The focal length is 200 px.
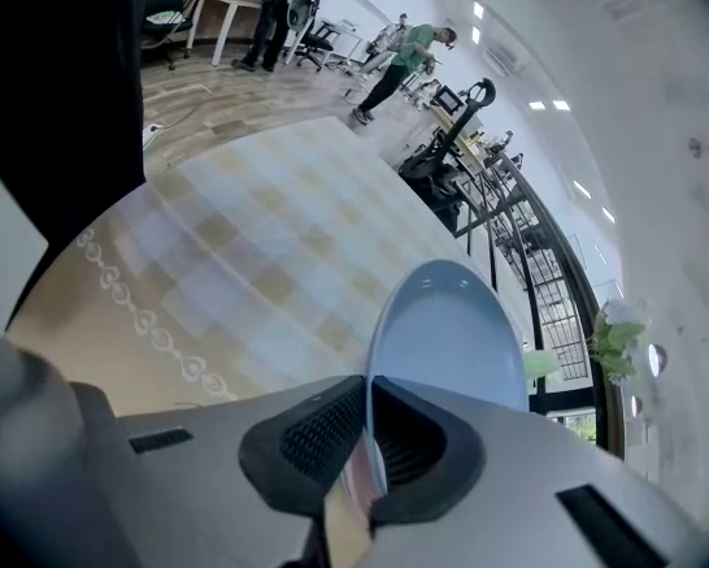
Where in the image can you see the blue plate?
(457,333)

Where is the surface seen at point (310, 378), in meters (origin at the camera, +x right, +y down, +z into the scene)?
(-0.039, 0.082, 0.160)

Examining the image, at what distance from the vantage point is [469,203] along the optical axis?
3.232 ft

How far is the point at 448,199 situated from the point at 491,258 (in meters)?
0.451

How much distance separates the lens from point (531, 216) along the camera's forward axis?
9.759 feet

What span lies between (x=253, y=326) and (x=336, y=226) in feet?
0.481

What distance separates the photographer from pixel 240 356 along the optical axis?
0.456ft

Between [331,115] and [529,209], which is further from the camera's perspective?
[529,209]

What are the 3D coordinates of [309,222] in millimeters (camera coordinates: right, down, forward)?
(-51, -69, 215)

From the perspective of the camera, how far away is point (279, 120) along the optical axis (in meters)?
1.332

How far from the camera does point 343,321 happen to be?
0.644 feet

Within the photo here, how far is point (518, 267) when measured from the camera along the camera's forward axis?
3.110m

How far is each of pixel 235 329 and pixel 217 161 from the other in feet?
0.603

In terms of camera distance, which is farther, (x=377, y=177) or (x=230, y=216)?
(x=377, y=177)

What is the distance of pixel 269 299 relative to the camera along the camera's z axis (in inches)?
6.53

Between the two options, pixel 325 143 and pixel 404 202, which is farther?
pixel 404 202

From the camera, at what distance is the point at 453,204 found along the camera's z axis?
1168 millimetres

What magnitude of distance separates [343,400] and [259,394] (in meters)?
0.088
